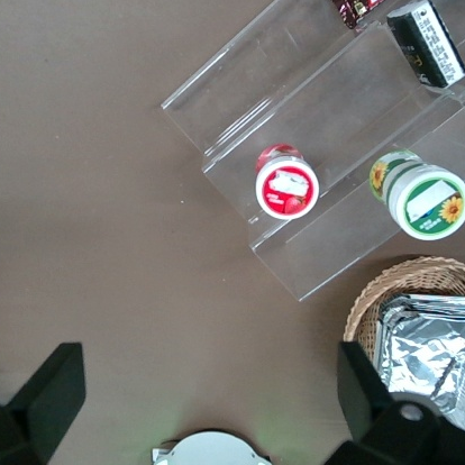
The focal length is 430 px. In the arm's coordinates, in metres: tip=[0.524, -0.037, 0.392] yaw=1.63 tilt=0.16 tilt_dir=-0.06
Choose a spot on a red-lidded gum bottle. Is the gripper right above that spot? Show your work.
Red-lidded gum bottle: at (288, 182)
Where the gripper would land: (237, 159)
Gap right in the image ≈ 0.046 m
Gap up in the image ≈ -0.002 m
Image right, in the arm's axes = (cos(yaw), sin(yaw)) = (cos(1.63), sin(1.63)) = (-0.059, 0.998)
Image up, in the arm's axes = (-sin(yaw), cos(yaw)) = (-0.998, -0.059)
Move = gap right * image right + gap up * image up = 0.046 * (-0.059, 0.998) + (-0.002) * (-0.998, -0.059) = (-0.001, 0.046) m
Goal = tip + move = (0.524, -0.037) + (-0.001, 0.046) = (0.523, 0.009) m
Distance to move = sqrt((-0.001)^2 + 0.046^2) = 0.046 m
Lined up (within 0.02 m)? 0.046 >= 0.02, so no
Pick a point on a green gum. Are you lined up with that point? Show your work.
Green gum: at (426, 197)
Where the gripper would land: (237, 159)
Gap right in the image ≈ 0.141 m
Gap up in the image ≈ 0.003 m
Image right, in the arm's axes = (cos(yaw), sin(yaw)) = (cos(1.63), sin(1.63)) = (-0.059, 0.998)
Image up, in the arm's axes = (-sin(yaw), cos(yaw)) = (-0.998, -0.059)
Move = gap right * image right + gap up * image up = 0.141 * (-0.059, 0.998) + 0.003 * (-0.998, -0.059) = (-0.011, 0.141) m
Goal = tip + move = (0.524, -0.037) + (-0.011, 0.141) = (0.513, 0.104) m
Distance to move = sqrt((-0.011)^2 + 0.141^2) = 0.141 m
Lined up (within 0.02 m)? 0.141 >= 0.02, so no
